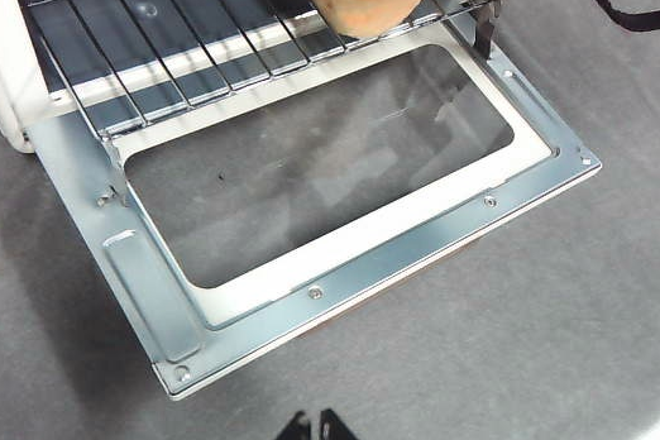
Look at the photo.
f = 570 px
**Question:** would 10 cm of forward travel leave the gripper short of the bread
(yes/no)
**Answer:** Yes

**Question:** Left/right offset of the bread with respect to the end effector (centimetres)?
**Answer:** 2.4 cm right

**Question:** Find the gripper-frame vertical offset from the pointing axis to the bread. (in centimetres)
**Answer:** 10.3 cm up

